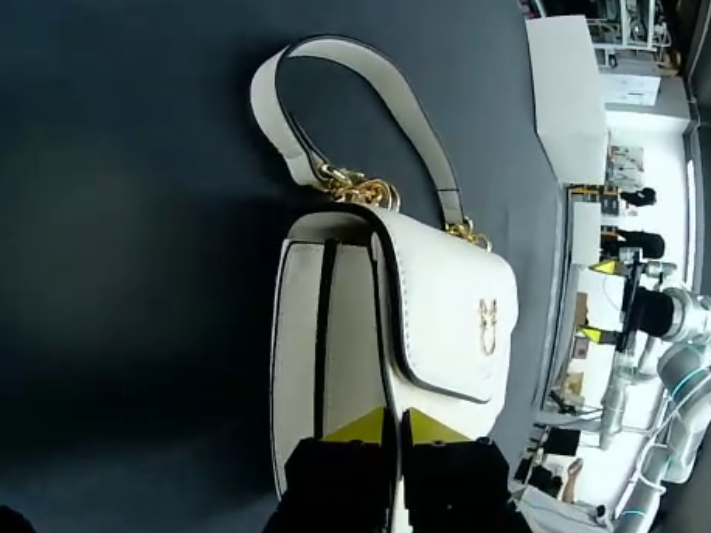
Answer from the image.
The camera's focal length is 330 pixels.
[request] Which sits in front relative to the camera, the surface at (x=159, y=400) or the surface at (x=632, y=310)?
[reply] surface at (x=159, y=400)
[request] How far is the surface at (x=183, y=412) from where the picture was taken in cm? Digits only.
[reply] 10.9
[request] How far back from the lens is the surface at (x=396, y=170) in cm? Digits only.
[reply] 20.4
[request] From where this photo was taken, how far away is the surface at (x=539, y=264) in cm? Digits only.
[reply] 62.3
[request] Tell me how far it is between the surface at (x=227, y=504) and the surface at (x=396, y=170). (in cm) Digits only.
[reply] 21.3
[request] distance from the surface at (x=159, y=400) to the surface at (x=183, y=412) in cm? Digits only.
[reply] 1.3
